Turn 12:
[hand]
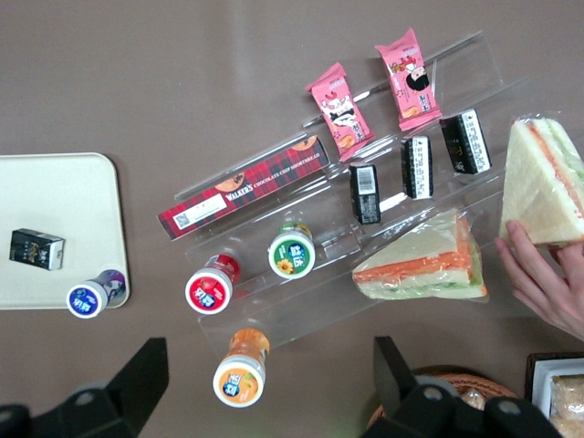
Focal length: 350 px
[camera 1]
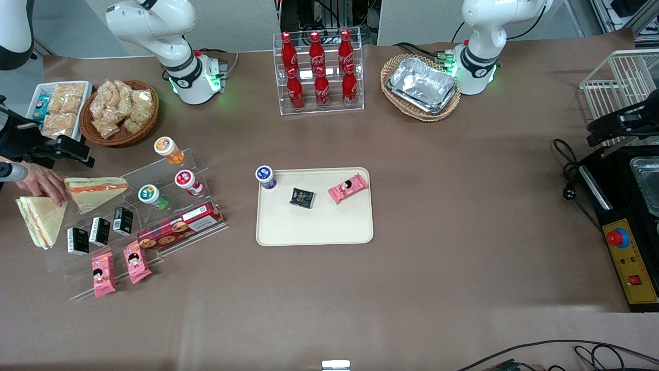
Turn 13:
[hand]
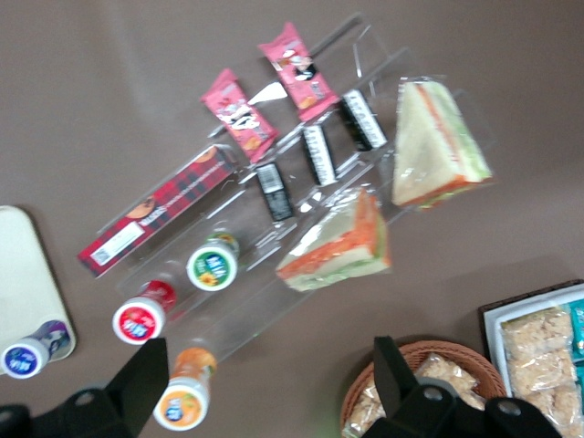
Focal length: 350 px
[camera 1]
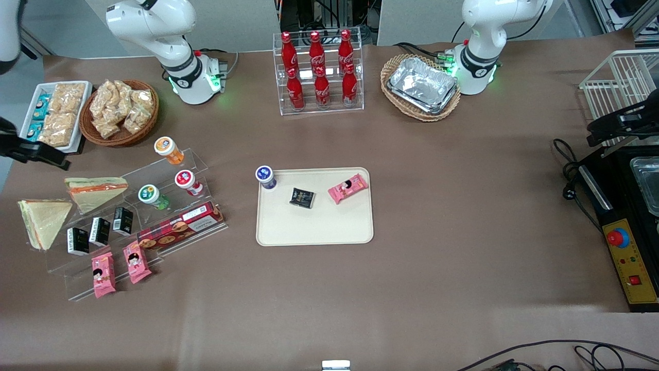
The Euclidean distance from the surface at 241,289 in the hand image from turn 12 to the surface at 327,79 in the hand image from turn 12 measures 36 centimeters.
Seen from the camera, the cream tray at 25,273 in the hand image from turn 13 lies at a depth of 56 centimeters.
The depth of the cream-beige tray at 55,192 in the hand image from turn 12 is 58 centimeters.
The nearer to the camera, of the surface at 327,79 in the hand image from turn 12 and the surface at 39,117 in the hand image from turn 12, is the surface at 327,79 in the hand image from turn 12.
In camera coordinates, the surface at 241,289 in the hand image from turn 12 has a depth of 59 centimeters.
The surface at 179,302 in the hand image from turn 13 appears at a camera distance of 58 centimeters.
